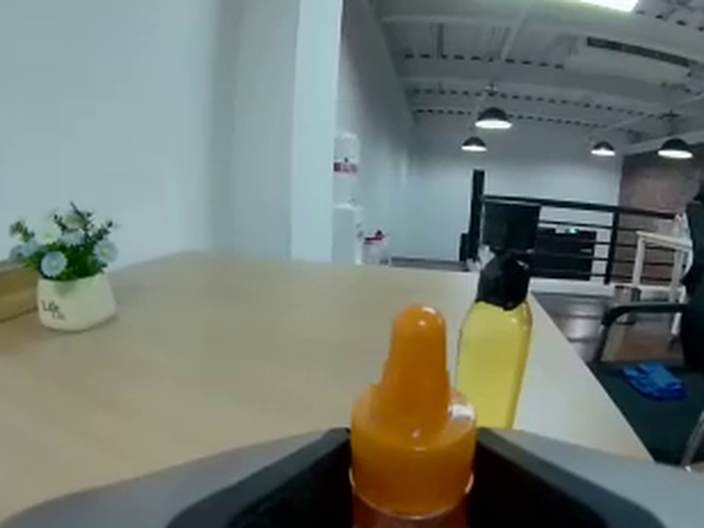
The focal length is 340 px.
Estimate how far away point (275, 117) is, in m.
1.136
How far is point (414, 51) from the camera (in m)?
3.898
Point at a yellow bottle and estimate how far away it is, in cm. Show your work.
Location: (492, 346)
Edge pixels: (460, 332), (529, 346)
Size in the image = √((529 − 460)² + (346 − 332)²) = 70 px
True size ≈ 4.1 cm
Depth = focal length × true size ÷ size in the image = 340 × 4.1 ÷ 70 = 19.9 cm
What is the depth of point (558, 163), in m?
4.298
